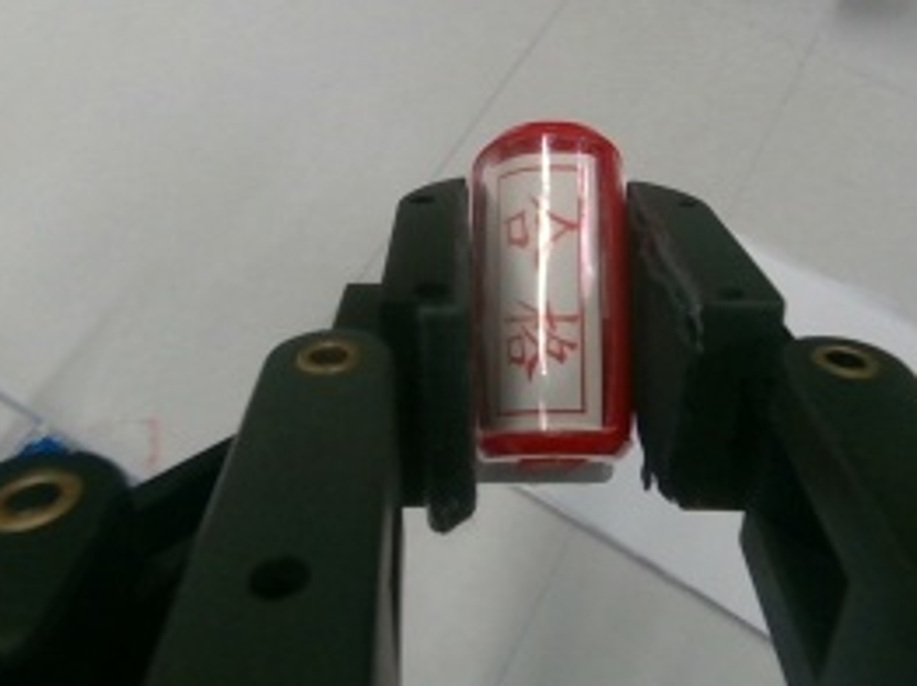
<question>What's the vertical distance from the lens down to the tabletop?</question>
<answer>20.8cm.</answer>
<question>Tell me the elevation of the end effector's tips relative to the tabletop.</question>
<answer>11.4cm.</answer>
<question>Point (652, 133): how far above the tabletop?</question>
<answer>0.0cm.</answer>
